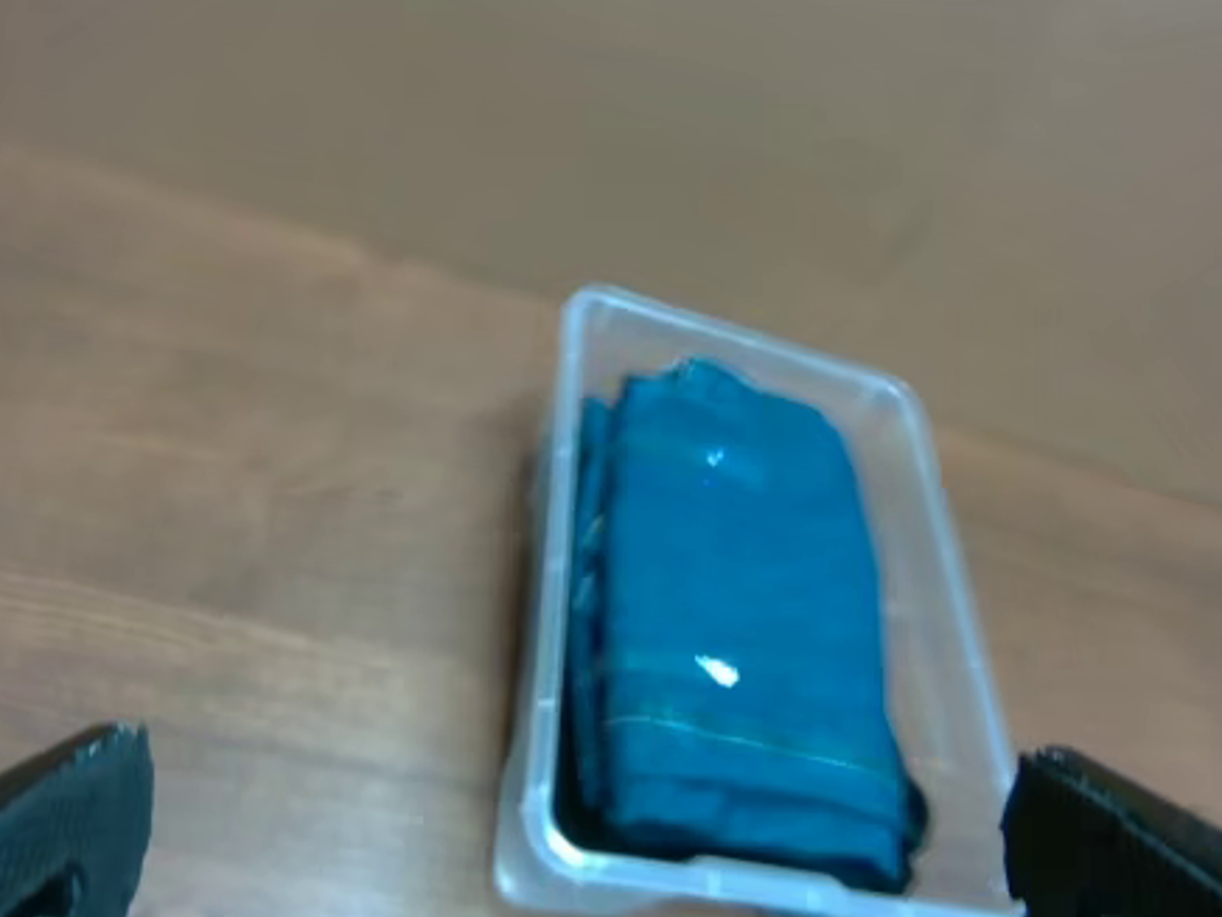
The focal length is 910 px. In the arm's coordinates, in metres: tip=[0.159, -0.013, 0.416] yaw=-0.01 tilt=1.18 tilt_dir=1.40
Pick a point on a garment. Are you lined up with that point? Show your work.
Garment: at (735, 750)
Where the gripper would land if lowered vertically: below the picture
Error right in the picture ~ 0.203 m
Error up in the picture ~ 0.150 m
Picture right, in the arm's axes = (cos(yaw), sin(yaw)) = (cos(-0.01), sin(-0.01)) = (1.000, -0.010)
Picture up, in the arm's axes = (-sin(yaw), cos(yaw)) = (0.010, 1.000)
Move = error right * picture right + error up * picture up = 0.203 * (1.000, -0.010) + 0.150 * (0.010, 1.000) = (0.205, 0.148) m
Target = tip + move = (0.159, -0.013) + (0.205, 0.148) = (0.364, 0.135) m
Length of the move = sqrt(0.205**2 + 0.148**2) = 0.253 m
Lined up (within 0.02 m)? 0.253 >= 0.02, so no
